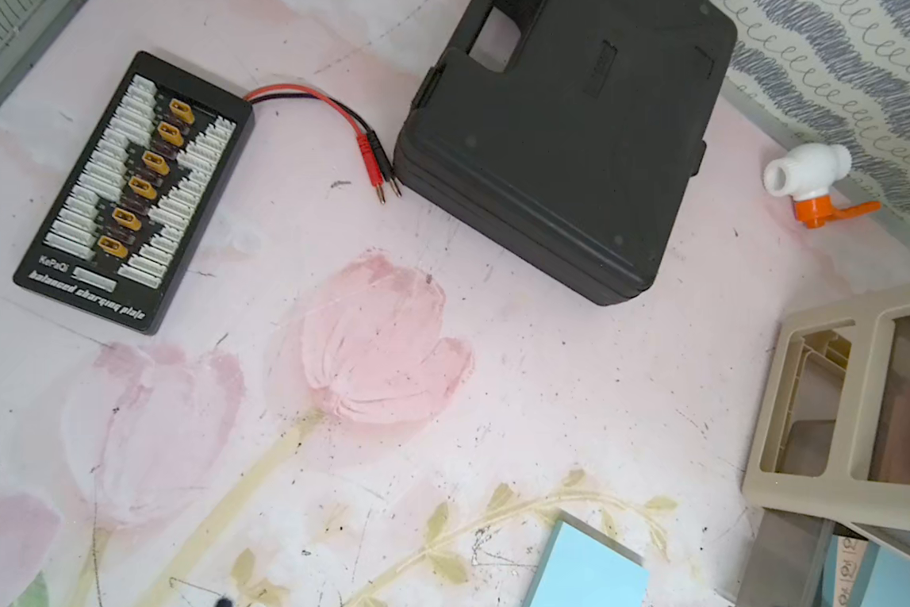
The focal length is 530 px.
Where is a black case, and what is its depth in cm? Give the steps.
Location: (553, 148)
Edge pixels: (458, 25), (701, 158)
Span in pixels = sqrt((701 - 458)**2 + (158 - 25)**2) = 277 px
Actual span ~ 18.8 cm
Depth = focal length * actual span / span in pixels = 530 * 18.8 / 277 = 36.0 cm
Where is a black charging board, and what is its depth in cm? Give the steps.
Location: (109, 255)
Edge pixels: (82, 309), (194, 76)
Span in pixels = sqrt((194 - 82)**2 + (309 - 76)**2) = 259 px
Actual span ~ 14.1 cm
Depth = focal length * actual span / span in pixels = 530 * 14.1 / 259 = 28.9 cm
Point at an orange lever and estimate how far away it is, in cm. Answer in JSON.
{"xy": [818, 211], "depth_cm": 47.4}
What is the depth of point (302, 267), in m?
0.34
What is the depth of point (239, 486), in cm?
31.1
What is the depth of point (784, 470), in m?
0.40
